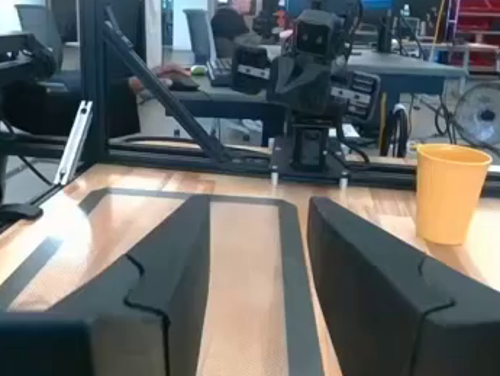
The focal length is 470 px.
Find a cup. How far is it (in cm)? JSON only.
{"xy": [451, 166], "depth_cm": 52.4}
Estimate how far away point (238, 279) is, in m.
0.46
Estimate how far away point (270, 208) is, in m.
0.64
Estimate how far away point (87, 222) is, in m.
0.58
